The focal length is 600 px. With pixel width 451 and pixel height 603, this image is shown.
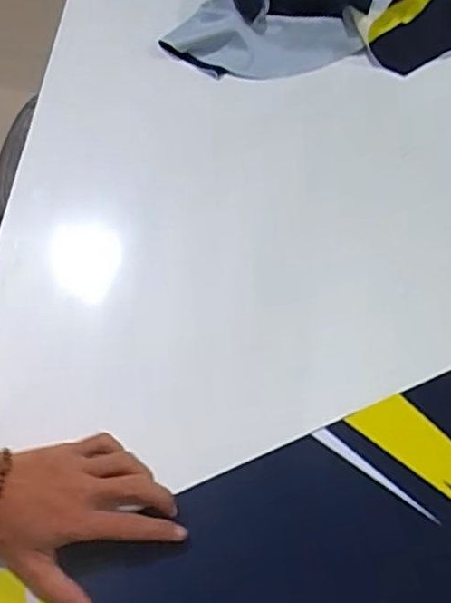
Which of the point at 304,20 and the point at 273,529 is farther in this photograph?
the point at 304,20

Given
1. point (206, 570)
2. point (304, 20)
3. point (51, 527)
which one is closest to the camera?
point (51, 527)

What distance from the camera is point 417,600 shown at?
1.622ft

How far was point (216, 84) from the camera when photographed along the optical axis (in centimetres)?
67.9

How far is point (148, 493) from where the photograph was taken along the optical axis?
0.48 metres

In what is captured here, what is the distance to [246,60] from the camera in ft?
2.21

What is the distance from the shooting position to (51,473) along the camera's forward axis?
0.48 meters

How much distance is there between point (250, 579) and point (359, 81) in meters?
0.53

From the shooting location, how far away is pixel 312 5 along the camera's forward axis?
2.204ft

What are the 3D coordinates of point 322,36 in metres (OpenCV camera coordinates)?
(0.108, -0.296, 0.671)

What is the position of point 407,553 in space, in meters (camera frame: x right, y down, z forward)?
(0.148, 0.206, 0.505)

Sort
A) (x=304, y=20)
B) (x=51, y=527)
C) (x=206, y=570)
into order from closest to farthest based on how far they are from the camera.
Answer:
(x=51, y=527) < (x=206, y=570) < (x=304, y=20)

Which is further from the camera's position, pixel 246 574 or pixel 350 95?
pixel 350 95

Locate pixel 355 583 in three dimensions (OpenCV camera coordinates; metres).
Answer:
(0.106, 0.231, 0.503)

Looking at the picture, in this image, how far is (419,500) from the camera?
517 millimetres

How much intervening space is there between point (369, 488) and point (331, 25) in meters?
0.49

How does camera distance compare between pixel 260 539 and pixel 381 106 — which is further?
pixel 381 106

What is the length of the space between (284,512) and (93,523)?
6.31 inches

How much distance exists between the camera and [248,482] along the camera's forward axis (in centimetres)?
51.8

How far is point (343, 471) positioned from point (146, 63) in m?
0.48

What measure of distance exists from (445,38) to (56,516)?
63.6cm

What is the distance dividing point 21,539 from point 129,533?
0.08 meters

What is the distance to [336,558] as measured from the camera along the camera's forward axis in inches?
20.02
